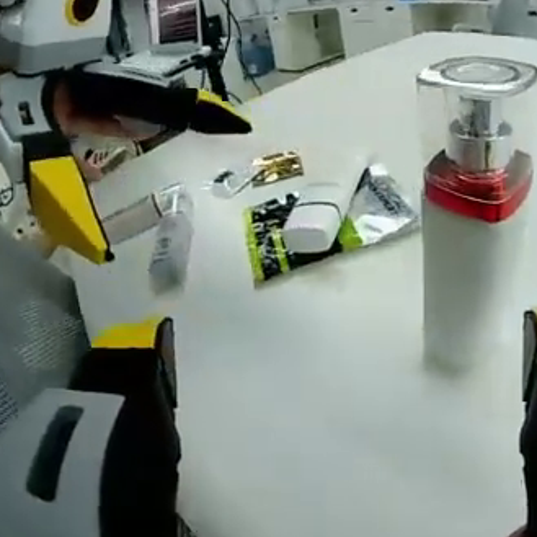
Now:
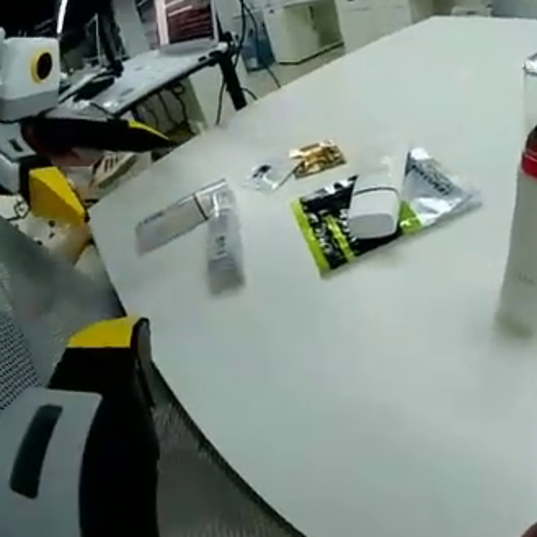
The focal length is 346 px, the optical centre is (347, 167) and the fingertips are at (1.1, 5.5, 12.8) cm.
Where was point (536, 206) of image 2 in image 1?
[441, 235]
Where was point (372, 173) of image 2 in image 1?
[319, 187]
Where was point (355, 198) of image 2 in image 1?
[295, 210]
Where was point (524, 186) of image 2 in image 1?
[428, 214]
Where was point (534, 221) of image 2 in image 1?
[442, 251]
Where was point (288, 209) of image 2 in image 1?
[239, 217]
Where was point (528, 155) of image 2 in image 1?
[430, 180]
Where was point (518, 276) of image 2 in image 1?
[435, 308]
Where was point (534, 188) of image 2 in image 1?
[438, 216]
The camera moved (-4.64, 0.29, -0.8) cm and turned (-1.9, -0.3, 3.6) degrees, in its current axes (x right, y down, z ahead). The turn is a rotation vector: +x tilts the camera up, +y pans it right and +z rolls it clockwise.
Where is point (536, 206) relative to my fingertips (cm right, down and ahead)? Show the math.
In image 1: (441, 235)
Lens distortion: too large to triangulate
Depth by eye ≈ 14.1 cm
Right of the camera ≈ 8.6 cm
Down from the camera ≈ 1.8 cm
Offset = (right, down, depth) - fingertips = (8.6, 1.8, 14.1) - (1.1, 5.5, 12.8) = (7.5, -3.7, 1.3) cm
Between the fingers? no
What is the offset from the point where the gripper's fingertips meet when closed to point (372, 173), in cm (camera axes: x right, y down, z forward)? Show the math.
In image 1: (319, 187)
Lens distortion: small
Corrected for the turn = (319, 187) rotated by (1.9, 0.3, -3.6) degrees = (322, 177)
Disparity in x = 322 - 372 = -50 px
Pixels from centre = 322 - 347 = -25 px
Depth = (focal length · move right - pixels from centre · move ahead) / disparity = (346 · (-4.64) - (-25) · (-0.8)) / (-50) = (-1605.44 - 20) / (-50) = -1625.44 / (-50) = 32.5 cm
Right of the camera = (x - centre x) · depth / focal length = (372 - 347) · 32.5 / 346 = 2.3 cm
Down from the camera = (y - centre y) · depth / focal length = (173 - 167) · 32.5 / 346 = 0.6 cm
Offset = (right, down, depth) - fingertips = (2.3, 0.6, 32.5) - (1.1, 5.5, 12.8) = (1.2, -4.9, 19.7) cm
Between the fingers? no
